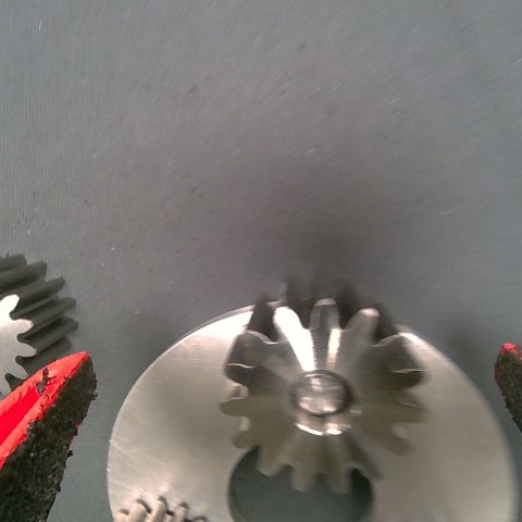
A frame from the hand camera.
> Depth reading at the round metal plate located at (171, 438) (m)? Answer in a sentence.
The depth is 0.140 metres.
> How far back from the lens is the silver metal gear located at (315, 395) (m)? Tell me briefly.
Roughly 0.100 metres from the viewpoint.
